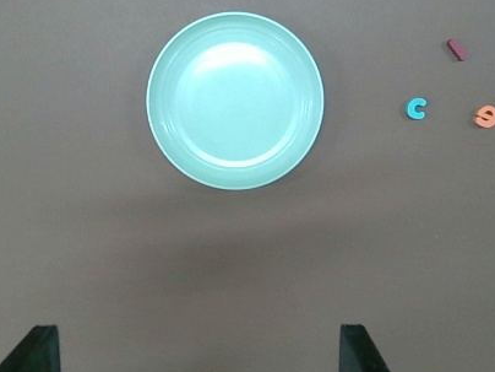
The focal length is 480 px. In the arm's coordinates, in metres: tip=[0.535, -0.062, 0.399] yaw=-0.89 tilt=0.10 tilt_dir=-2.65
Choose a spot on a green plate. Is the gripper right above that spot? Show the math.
Green plate: pixel (235, 97)
Going straight down, the gripper lands at: (228, 145)
Gap right in the image ≈ 0.010 m
Gap up in the image ≈ 0.055 m
Image right, in the arm's axes = (cos(yaw), sin(yaw)) = (cos(-0.89), sin(-0.89)) = (0.629, -0.777)
Image up, in the arm's axes = (-sin(yaw), cos(yaw)) = (0.777, 0.629)
Move = gap right · image right + gap up · image up = 0.010 · (0.629, -0.777) + 0.055 · (0.777, 0.629) = (0.049, 0.027) m
Goal = tip + move = (0.535, -0.062) + (0.049, 0.027) = (0.584, -0.035) m
Length of the move = √(0.049² + 0.027²) = 0.056 m
Lined up (within 0.02 m)? 0.056 ≥ 0.02, so no
